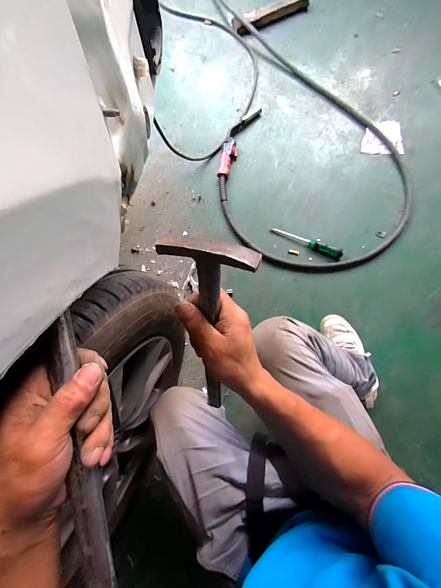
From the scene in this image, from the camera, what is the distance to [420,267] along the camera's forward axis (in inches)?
33.67

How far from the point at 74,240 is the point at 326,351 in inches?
18.43

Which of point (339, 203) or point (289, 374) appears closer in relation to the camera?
point (289, 374)

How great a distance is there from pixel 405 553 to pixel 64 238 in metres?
0.381

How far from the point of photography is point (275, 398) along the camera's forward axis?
28.9cm

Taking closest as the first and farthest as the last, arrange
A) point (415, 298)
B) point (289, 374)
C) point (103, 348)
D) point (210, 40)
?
point (103, 348), point (289, 374), point (415, 298), point (210, 40)

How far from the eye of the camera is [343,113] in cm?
110.0

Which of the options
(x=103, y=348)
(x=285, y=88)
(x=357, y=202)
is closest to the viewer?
(x=103, y=348)

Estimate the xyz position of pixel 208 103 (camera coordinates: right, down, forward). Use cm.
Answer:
(-5.0, -81.7, 114.2)

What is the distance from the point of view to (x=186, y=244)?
0.237 m

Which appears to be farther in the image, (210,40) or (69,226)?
(210,40)

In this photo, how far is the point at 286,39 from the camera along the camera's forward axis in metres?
1.251

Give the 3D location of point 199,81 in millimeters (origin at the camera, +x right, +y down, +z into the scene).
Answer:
(-95, -946, 1186)

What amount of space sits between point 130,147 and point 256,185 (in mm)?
803

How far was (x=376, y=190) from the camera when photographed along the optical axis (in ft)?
3.194

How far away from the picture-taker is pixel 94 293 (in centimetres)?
31.9

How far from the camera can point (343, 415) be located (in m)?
0.394

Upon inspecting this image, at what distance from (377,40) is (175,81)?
979mm

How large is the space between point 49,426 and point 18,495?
0.042m

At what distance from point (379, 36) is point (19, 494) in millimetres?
1960

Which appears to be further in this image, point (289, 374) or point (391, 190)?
point (391, 190)

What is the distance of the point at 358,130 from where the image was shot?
1.076 metres

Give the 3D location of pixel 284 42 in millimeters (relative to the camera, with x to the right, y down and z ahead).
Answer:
(302, -1173, 1249)
